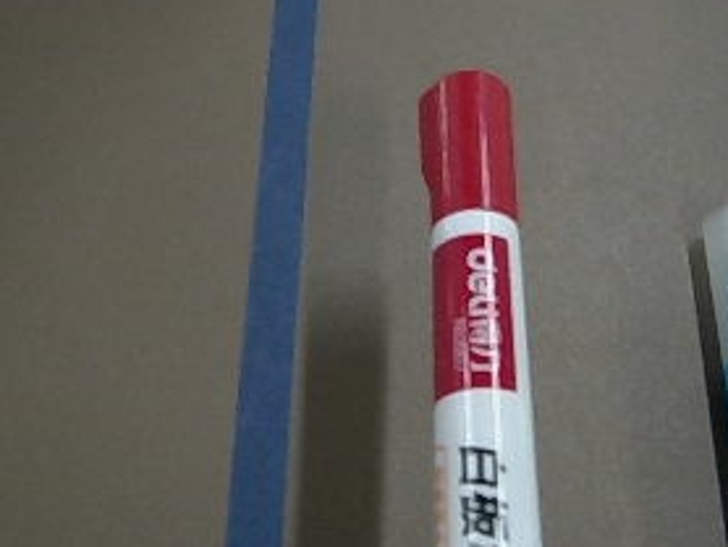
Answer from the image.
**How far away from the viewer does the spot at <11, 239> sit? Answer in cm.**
Depth: 24.6 cm.

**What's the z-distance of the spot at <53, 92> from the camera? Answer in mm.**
It's roughly 265 mm from the lens.

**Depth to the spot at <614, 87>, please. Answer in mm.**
Depth: 287 mm.

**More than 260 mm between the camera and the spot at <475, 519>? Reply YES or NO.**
NO

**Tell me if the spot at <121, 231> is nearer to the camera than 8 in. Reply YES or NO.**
NO

